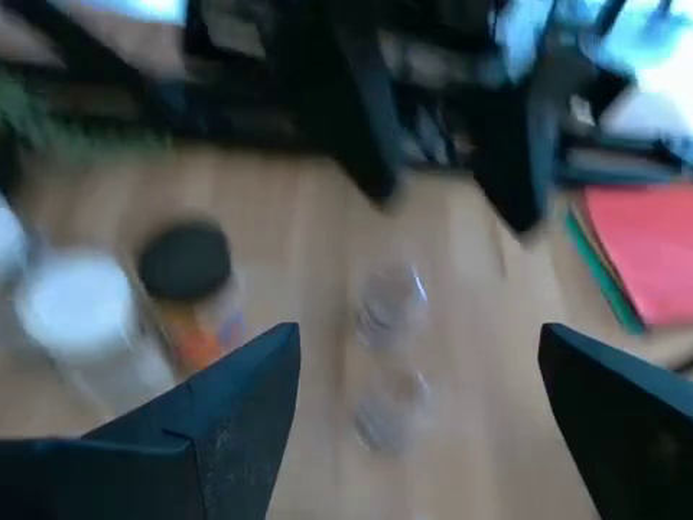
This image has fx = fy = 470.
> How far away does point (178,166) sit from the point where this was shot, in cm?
40.1 cm.
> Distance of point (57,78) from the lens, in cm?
40.5 cm.
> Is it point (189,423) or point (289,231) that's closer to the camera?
Point (189,423).
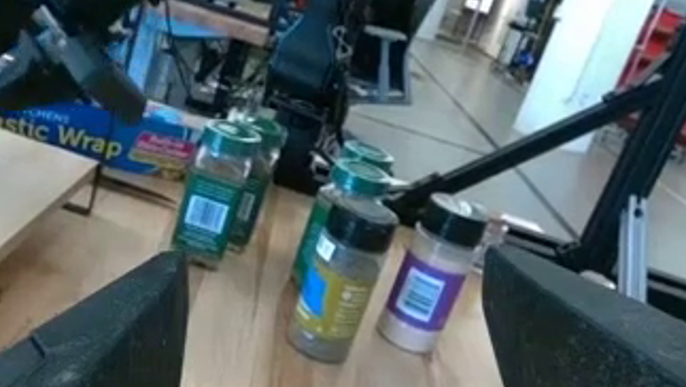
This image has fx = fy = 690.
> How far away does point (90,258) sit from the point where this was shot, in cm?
47.8 cm.
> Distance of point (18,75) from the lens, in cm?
38.2 cm.
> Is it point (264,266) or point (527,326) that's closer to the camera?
Point (527,326).
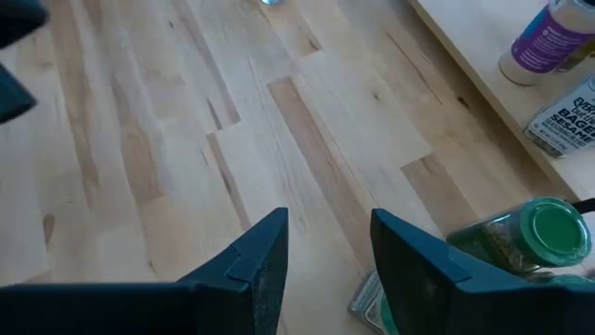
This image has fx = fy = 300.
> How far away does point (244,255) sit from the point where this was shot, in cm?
6.9 cm.
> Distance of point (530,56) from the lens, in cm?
28.0 cm.
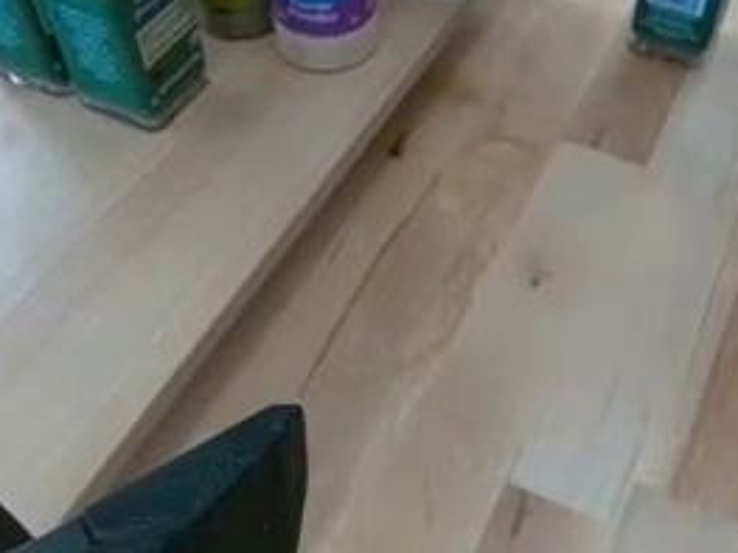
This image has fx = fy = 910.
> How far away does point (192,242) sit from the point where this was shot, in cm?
35.8 cm.
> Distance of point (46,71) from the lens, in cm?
39.9 cm.
